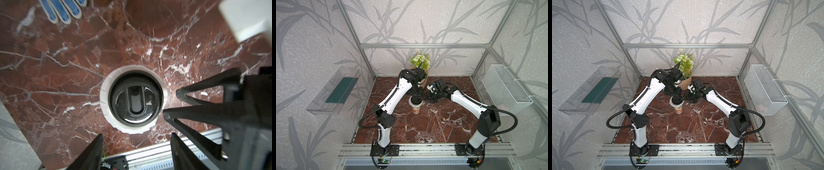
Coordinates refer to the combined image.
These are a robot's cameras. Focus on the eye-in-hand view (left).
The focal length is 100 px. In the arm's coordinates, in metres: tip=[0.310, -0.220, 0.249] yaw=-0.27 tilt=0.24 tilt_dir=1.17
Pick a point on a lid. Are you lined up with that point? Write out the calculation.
Lid: pixel (134, 101)
Spot straight below the gripper: (134, 112)
Error right in the picture ≈ 0.000 m
Error up in the picture ≈ 0.018 m
Picture right, in the arm's axes = (cos(yaw), sin(yaw)) = (cos(-0.27), sin(-0.27)) = (0.964, -0.267)
Picture up, in the arm's axes = (-sin(yaw), cos(yaw)) = (0.267, 0.964)
Move = error right × picture right + error up × picture up = 0.000 × (0.964, -0.267) + 0.018 × (0.267, 0.964) = (0.005, 0.017) m
Goal = tip + move = (0.310, -0.220) + (0.005, 0.017) = (0.315, -0.203) m
Distance to move = √(0.005² + 0.017²) = 0.018 m
Lined up (within 0.02 m)? 0.018 < 0.02, so yes
